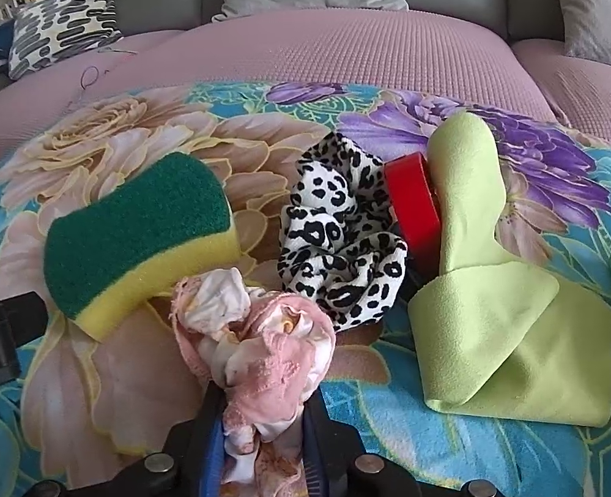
How far back from the lens is the lime green cloth located at (490, 302), in metres? Digits only.
0.130
Which is nearer in depth, the leopard-print scrunchie located at (344, 241) or the surface at (416, 16)?
leopard-print scrunchie located at (344, 241)
the pink cover located at (313, 51) vs the red tape roll located at (414, 210), which is further away
pink cover
Okay, the surface at (343, 467) versus the surface at (422, 149): which one's closer to the camera?
surface at (343, 467)
Length of the straight line joining the leopard-print scrunchie located at (344, 241) and the lime green cloth located at (490, 302), in metres? Digits only.
0.062
How much greater is the camera distance to the surface at (45, 113) than to the surface at (315, 253), in metres? Digits only.
0.445
Estimate the camera's range to the surface at (209, 279). Measure in metres. Digits only.
0.130
Distance from the pink cover located at (313, 51) to the red tape roll located at (414, 210), in metres? Digits only.
0.379
